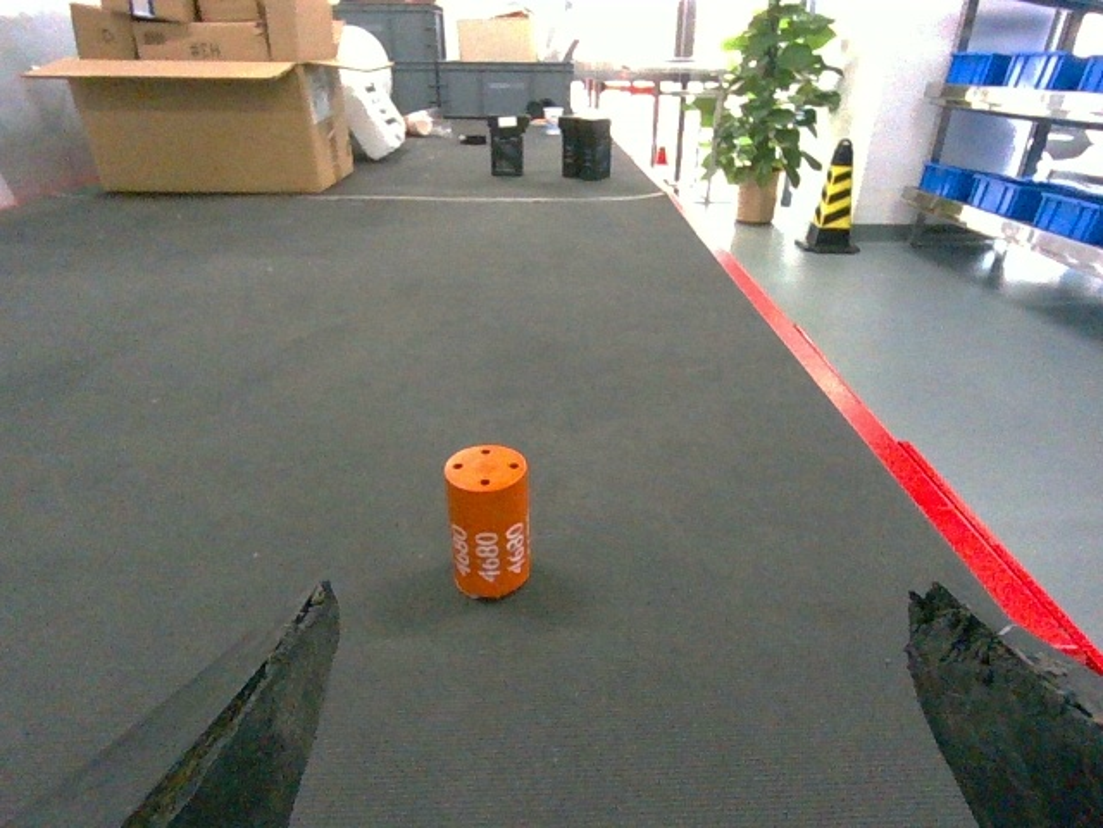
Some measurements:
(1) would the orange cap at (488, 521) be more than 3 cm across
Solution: yep
